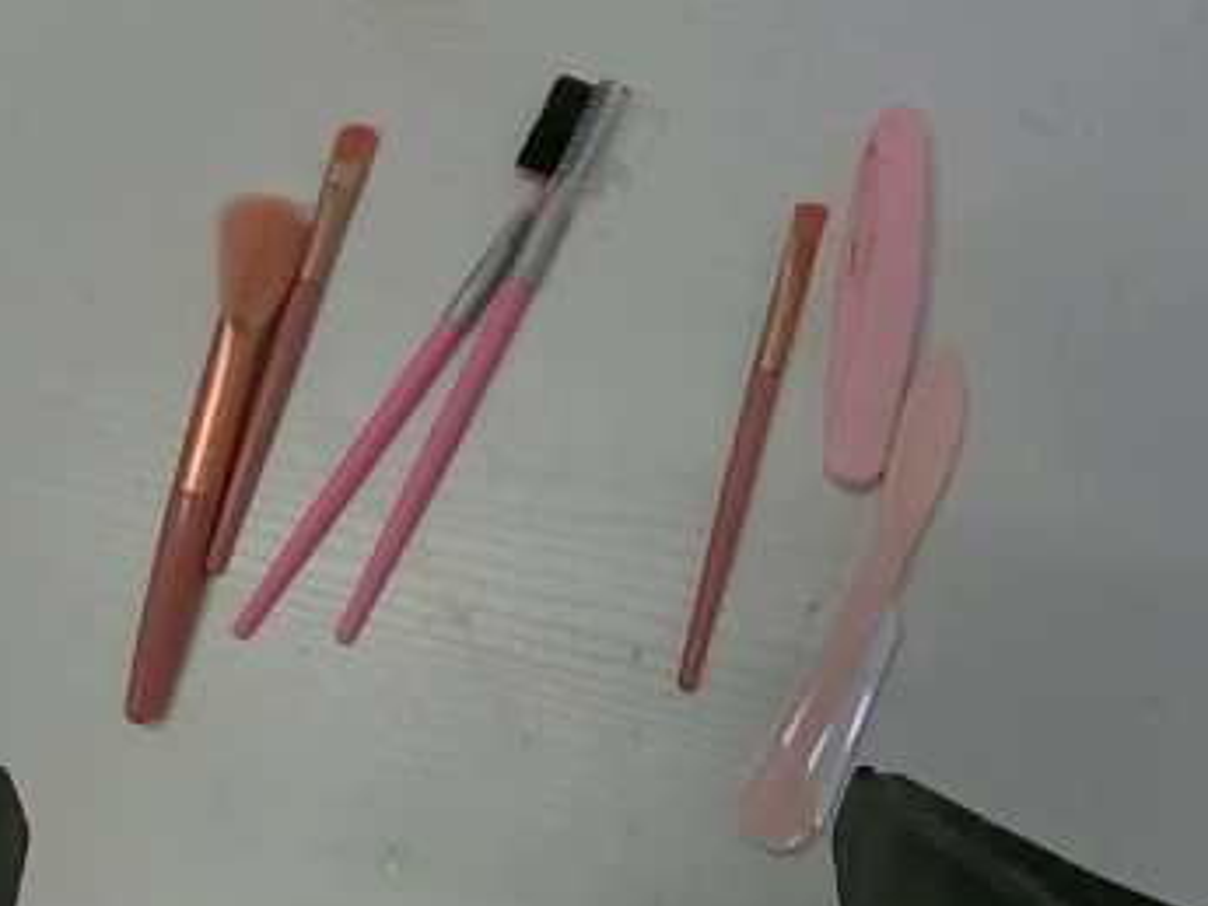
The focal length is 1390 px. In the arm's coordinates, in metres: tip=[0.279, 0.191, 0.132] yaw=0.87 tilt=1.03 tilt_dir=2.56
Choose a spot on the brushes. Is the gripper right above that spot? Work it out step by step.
Brushes: pixel (453, 425)
Spot straight below the gripper: (555, 814)
Offset right in the picture ≈ -0.019 m
Offset up in the picture ≈ 0.080 m
Picture right, in the arm's axes = (cos(yaw), sin(yaw)) = (cos(0.87), sin(0.87)) = (0.645, 0.764)
Picture up, in the arm's axes = (-sin(yaw), cos(yaw)) = (-0.764, 0.645)
Move = offset right * picture right + offset up * picture up = -0.019 * (0.645, 0.764) + 0.080 * (-0.764, 0.645) = (-0.073, 0.037) m
New position = tip + move = (0.279, 0.191) + (-0.073, 0.037) = (0.206, 0.228) m
Distance to move = sqrt((-0.073)^2 + 0.037^2) = 0.082 m
Lined up (within 0.02 m)? 0.082 >= 0.02, so no
